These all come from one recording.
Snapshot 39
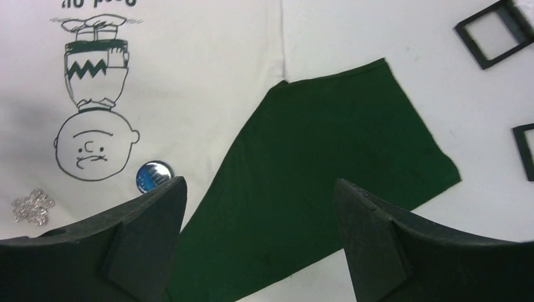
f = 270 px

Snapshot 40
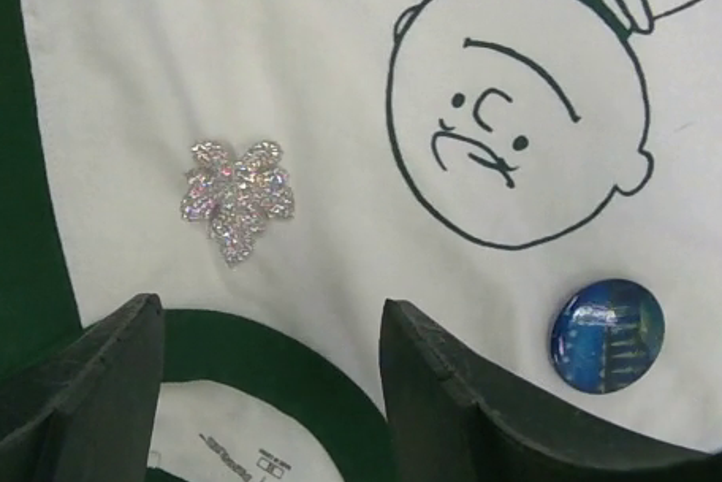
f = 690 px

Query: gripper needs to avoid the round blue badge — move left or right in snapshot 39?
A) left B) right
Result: B
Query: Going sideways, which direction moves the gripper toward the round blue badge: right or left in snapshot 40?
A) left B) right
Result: B
